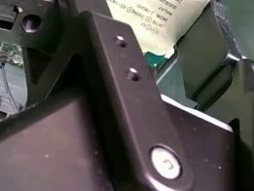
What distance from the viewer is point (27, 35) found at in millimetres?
102

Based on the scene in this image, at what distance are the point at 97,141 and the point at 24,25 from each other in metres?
0.05

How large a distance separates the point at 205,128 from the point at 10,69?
0.28 meters

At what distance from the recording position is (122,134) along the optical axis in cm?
6.4

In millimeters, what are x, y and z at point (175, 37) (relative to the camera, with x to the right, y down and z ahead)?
(18, -21, 144)

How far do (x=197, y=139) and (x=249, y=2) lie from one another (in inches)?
8.07

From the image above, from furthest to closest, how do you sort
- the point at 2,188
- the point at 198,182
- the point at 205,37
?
the point at 205,37, the point at 198,182, the point at 2,188

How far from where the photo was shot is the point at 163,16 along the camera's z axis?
0.452 feet

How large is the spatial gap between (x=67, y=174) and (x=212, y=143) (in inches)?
1.49

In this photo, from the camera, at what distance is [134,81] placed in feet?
0.25

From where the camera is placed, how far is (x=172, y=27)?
0.464 ft

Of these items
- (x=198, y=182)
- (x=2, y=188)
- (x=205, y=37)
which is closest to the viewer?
(x=2, y=188)

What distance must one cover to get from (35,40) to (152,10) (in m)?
0.05

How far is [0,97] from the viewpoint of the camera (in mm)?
368

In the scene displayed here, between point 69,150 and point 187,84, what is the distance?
7.8 cm

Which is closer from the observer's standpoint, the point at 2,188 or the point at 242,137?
the point at 2,188

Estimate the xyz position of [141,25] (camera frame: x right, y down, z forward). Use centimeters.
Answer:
(0.5, -2.5, 13.9)

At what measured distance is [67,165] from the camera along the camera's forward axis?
0.06 metres

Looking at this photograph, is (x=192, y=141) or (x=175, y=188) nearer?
(x=175, y=188)

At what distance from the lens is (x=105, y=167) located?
0.212 ft

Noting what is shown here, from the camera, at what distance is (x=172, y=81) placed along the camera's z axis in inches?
12.36

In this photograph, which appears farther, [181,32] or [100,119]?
[181,32]

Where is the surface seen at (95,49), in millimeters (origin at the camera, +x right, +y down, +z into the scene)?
(-6, -9, 77)
